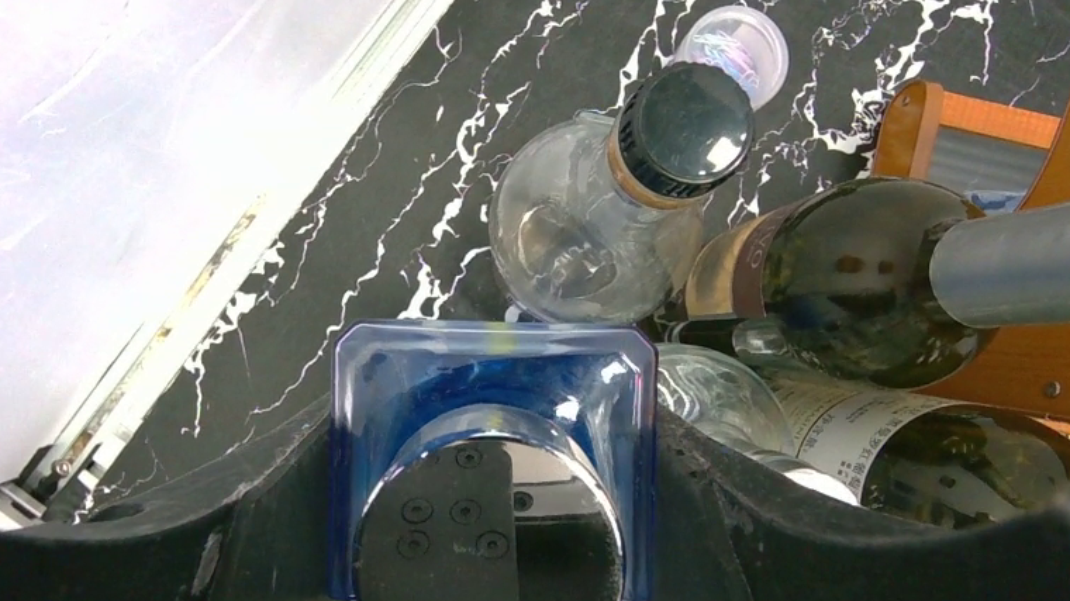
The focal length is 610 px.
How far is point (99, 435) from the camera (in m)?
0.388
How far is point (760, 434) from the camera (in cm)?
23.7
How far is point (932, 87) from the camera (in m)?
0.350
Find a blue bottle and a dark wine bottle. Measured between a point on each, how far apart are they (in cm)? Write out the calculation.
Blue bottle: pixel (532, 387), depth ≈ 11.4 cm
Dark wine bottle: pixel (863, 283), depth ≈ 18.3 cm
Difference across the image ≈ 10.7 cm
Depth difference = 18.3 - 11.4 = 6.9 cm
Total distance = √(difference across the image² + depth difference²) = √(10.7² + 6.9²) = 12.7 cm
